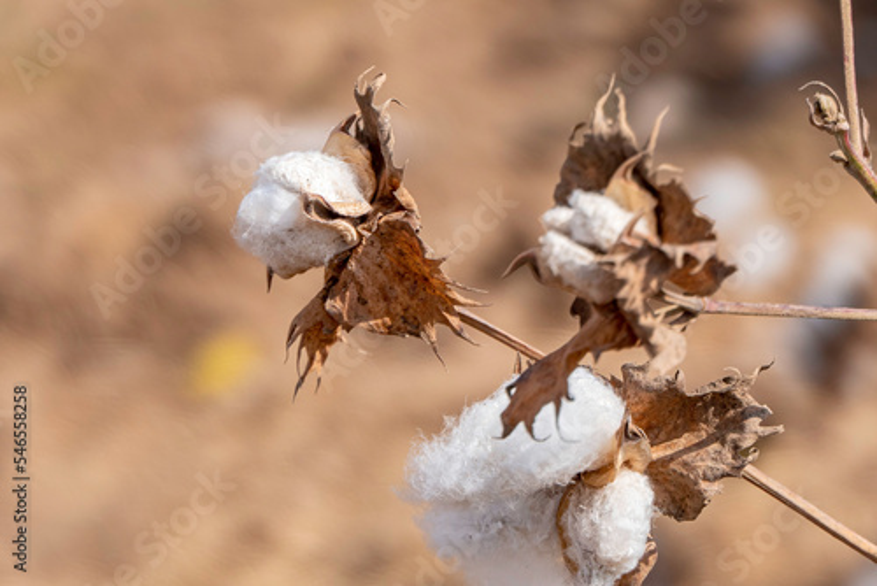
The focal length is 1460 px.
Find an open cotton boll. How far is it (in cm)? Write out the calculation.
Location: (516, 453)
Edge pixels: (409, 481), (623, 411)
Span in pixels = sqrt((623 - 409)^2 + (481 - 411)^2) = 225 px
Actual span ≈ 5.3 cm
Distance = focal length * actual span / span in pixels = 1460 * 5.3 / 225 = 34.4 cm
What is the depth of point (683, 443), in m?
0.36
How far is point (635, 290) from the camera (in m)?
0.30
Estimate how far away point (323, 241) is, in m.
0.35
